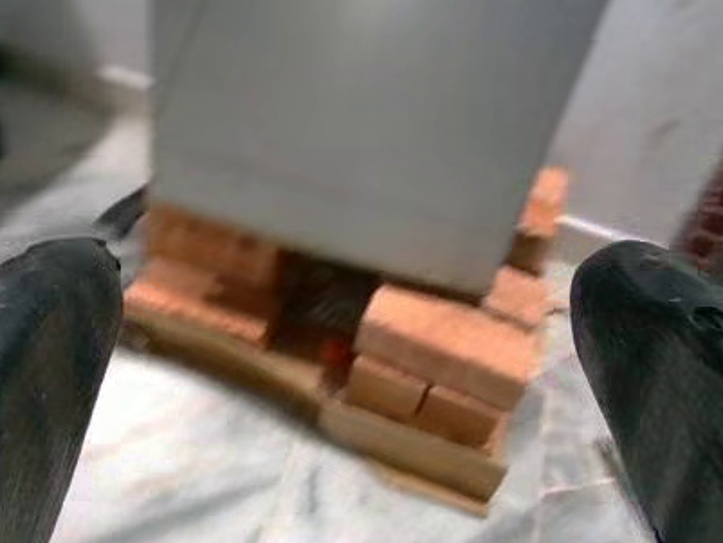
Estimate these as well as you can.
Please give distance of pixel (157, 257) from pixel (507, 520).
Options: 35.2 inches | 24.3 inches
=> 24.3 inches
Pick the farther one: pixel (188, 267) or pixel (660, 507).
Options: pixel (660, 507) | pixel (188, 267)
=> pixel (188, 267)
Looking at this photo, is pixel (157, 257) farther from the camera than pixel (570, 73)?
Options: No | Yes
=> Yes
Given 88 inches, is pixel (410, 206) nearer the camera than that?
Options: No | Yes
=> Yes
Give me the depth of pixel (507, 520).
Options: 38.4 inches | 18.3 inches | 8.7 inches
=> 38.4 inches
